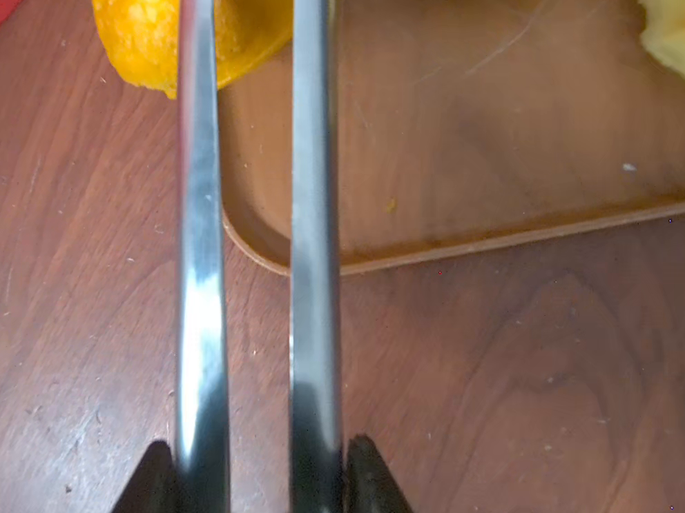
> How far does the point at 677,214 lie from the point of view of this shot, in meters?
roughly 0.173m
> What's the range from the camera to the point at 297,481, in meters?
roughly 0.070m
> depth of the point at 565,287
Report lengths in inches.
roughly 6.8in
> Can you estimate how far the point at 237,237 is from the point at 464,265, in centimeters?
roughly 8.1cm
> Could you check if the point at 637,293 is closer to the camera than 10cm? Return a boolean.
false
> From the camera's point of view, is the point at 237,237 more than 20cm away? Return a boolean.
false
